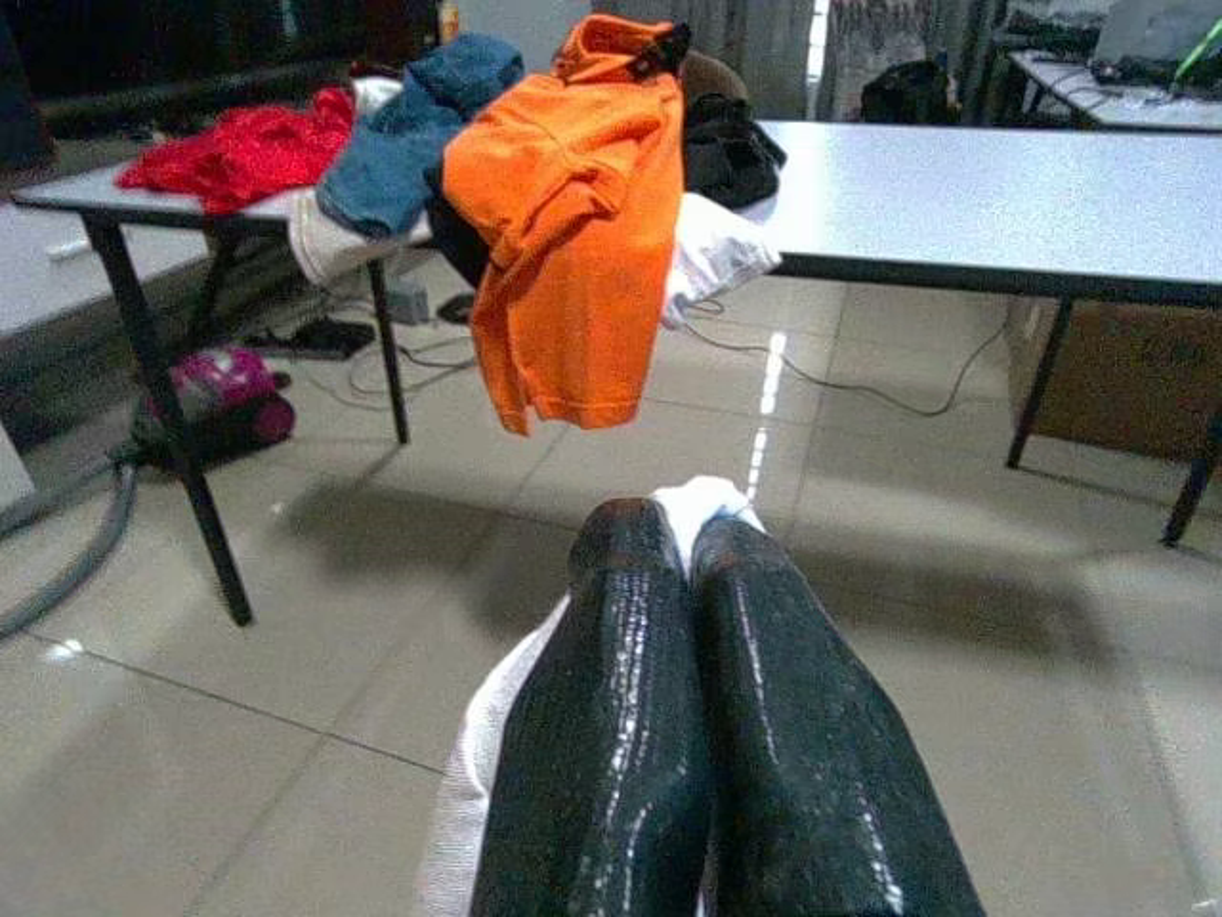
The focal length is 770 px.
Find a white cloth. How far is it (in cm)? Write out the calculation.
Pixel: (722, 249)
Opposite edges: (672, 259), (764, 274)
Span in the image = sqrt((764 - 672)**2 + (274 - 259)**2) = 93 px
Actual span ~ 8.5 cm
Distance from the camera = focal length * actual span / span in the image = 770 * 8.5 / 93 = 70.4 cm
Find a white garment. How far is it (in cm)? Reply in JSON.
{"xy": [718, 495], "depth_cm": 9.8}
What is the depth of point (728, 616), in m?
0.073
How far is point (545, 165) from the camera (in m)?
0.689
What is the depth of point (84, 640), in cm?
118.8
